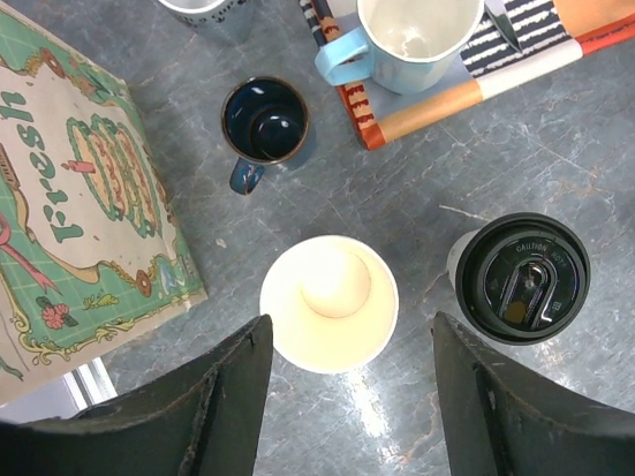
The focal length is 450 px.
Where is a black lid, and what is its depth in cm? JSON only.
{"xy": [523, 273], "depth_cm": 29.2}
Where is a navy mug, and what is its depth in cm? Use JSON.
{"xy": [266, 127], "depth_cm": 38.9}
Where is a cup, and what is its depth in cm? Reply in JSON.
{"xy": [413, 31], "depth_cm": 38.5}
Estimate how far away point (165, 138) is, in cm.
40.4
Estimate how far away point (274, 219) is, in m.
0.41
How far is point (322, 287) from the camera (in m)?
0.40
